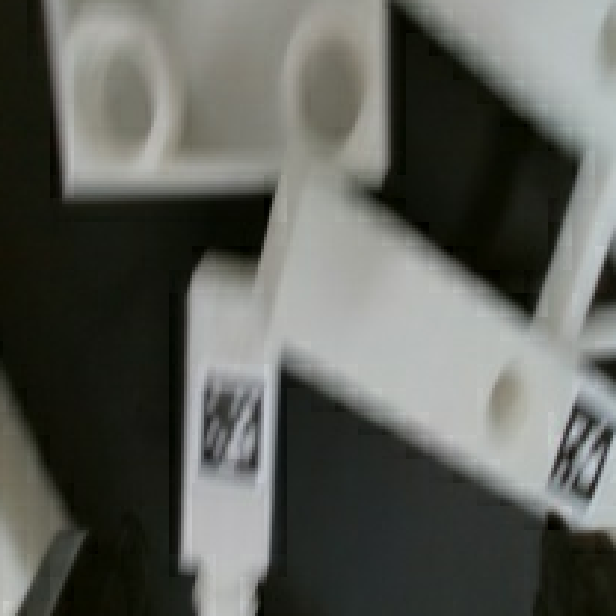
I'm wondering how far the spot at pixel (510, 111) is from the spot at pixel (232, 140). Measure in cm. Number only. 10.5
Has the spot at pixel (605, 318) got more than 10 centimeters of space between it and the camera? yes
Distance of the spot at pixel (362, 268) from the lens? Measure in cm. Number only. 12.5
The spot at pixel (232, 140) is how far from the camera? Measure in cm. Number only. 17.3
